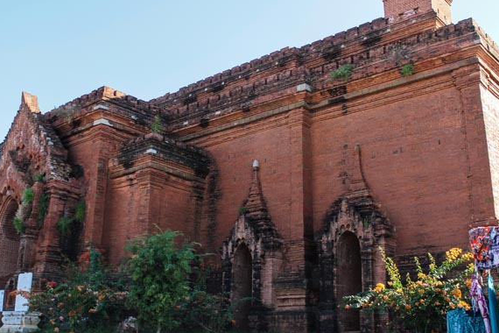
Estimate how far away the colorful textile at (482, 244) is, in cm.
659.4
